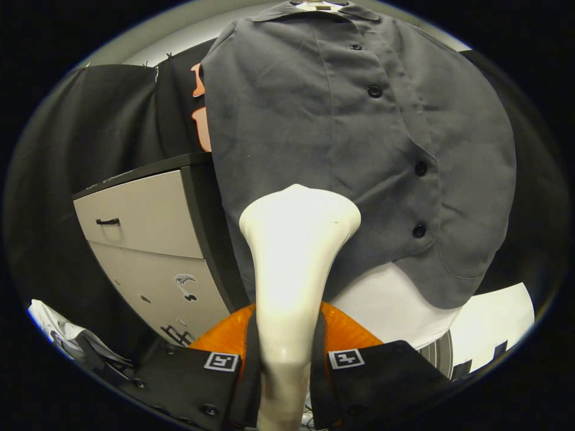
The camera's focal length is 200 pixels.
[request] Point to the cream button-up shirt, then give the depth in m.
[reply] There isn't a cream button-up shirt in this view.
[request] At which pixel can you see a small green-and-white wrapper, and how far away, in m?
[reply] This photo doesn't show any small green-and-white wrapper.
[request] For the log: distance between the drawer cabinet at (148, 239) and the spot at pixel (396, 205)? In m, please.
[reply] 0.408 metres
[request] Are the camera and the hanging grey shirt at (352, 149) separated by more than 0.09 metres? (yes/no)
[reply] yes
